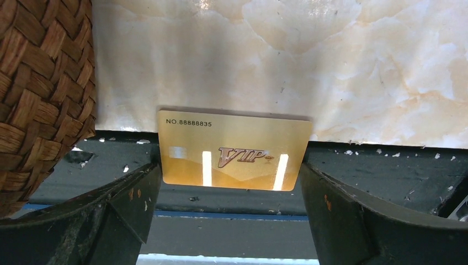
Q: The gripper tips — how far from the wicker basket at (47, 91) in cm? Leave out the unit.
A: 9.7
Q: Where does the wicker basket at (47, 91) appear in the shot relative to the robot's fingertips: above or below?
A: above
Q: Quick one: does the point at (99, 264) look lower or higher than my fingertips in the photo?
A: lower
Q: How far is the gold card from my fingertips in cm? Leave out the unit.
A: 1.3
